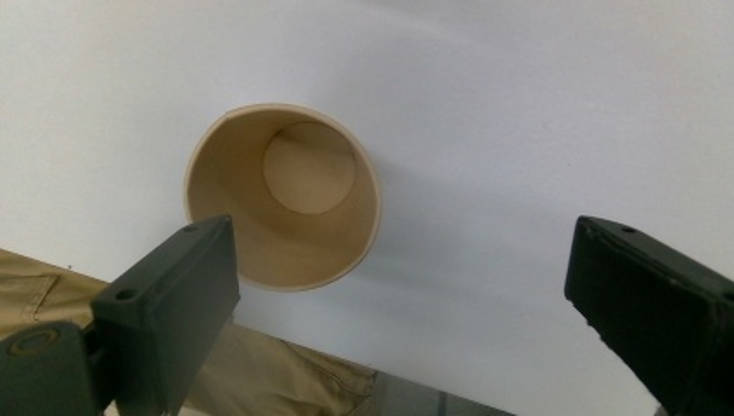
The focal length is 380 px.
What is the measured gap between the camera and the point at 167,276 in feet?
0.21

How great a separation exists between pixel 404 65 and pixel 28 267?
0.36 metres

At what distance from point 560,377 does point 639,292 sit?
0.22 meters

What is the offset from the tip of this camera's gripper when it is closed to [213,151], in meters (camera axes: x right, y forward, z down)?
(-0.068, 0.033, -0.028)

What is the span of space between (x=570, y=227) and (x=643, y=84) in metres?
0.09

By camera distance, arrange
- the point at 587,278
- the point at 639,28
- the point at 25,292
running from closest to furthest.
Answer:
the point at 587,278 < the point at 639,28 < the point at 25,292

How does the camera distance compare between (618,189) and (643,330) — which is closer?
(643,330)

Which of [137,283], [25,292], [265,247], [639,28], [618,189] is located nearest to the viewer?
[137,283]

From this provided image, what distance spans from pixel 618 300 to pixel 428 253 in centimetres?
15.2

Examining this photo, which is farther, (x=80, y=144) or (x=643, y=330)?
(x=80, y=144)

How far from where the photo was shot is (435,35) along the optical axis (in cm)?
20.0

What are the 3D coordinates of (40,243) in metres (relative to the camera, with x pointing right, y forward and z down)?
(-0.198, 0.227, 0.022)

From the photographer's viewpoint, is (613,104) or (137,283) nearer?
(137,283)

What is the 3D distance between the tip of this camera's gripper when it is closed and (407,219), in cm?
11.3

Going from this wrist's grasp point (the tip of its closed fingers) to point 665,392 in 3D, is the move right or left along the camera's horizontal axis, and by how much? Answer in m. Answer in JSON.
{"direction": "right", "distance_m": 0.047}

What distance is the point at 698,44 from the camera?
0.666ft

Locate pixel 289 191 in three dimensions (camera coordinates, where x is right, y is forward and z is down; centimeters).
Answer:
(-4.4, 21.7, -0.9)

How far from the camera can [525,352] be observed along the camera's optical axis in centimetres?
24.7

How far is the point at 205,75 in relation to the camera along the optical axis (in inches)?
8.02

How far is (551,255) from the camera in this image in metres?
0.23

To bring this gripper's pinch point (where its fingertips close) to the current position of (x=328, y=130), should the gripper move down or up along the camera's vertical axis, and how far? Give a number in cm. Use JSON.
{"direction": "up", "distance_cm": 4.9}

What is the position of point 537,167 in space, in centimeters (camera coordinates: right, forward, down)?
(9.9, 21.7, -2.3)

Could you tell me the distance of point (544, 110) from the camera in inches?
8.25

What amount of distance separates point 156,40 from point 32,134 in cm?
9.1

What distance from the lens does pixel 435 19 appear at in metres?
0.20

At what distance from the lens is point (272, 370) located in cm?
34.8
